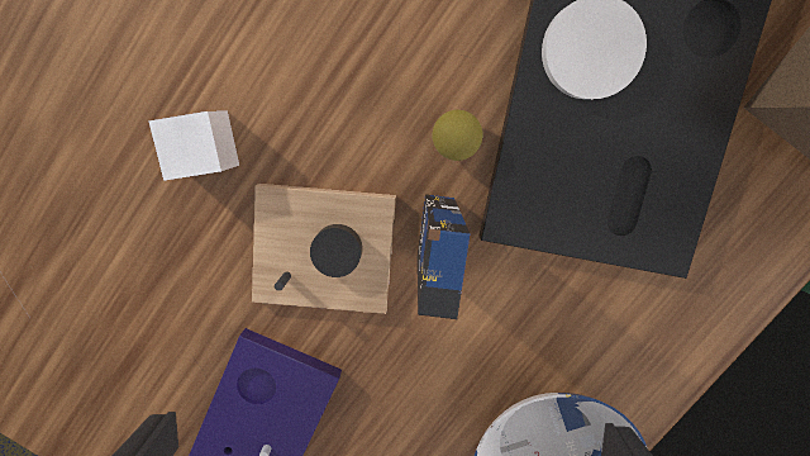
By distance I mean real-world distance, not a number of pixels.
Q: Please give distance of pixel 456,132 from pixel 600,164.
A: 7.8cm
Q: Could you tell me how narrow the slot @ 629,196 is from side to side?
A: 1.5cm
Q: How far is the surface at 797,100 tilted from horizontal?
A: 90°
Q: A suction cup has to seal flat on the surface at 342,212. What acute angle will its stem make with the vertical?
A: 0°
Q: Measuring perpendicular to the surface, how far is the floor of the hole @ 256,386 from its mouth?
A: 0.3cm
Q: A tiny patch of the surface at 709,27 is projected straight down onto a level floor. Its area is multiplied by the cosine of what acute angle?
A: 0°
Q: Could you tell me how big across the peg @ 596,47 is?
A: 4.7cm
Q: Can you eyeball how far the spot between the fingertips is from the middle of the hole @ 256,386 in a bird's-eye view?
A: 11.9cm
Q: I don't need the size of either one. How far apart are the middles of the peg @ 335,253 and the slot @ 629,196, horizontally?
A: 15.3cm
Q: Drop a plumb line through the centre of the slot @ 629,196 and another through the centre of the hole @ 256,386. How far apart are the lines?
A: 22.5cm
